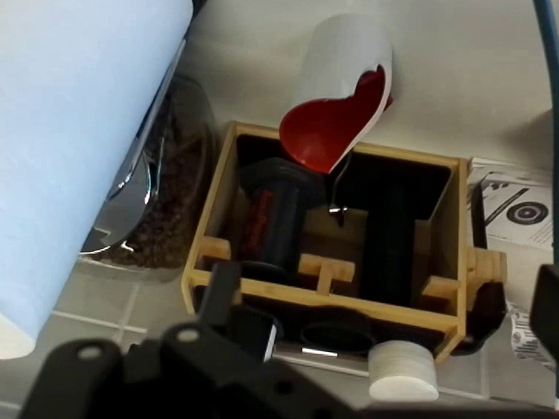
- the wooden organiser located at <323, 299> range from camera (cm): 48
- measured depth of the spot at pixel <43, 290> (cm): 26
- distance between the wooden organiser located at <323, 299> and the spot at pixel <457, 140> (cm): 22
- farther of the spot at pixel <447, 164> and the spot at pixel <39, 287>: spot at pixel <447, 164>
- the spot at pixel <274, 64> vs the spot at pixel <427, 225> nearer camera: spot at pixel <274, 64>
- viewer distance to the spot at pixel <508, 361> (cm): 60
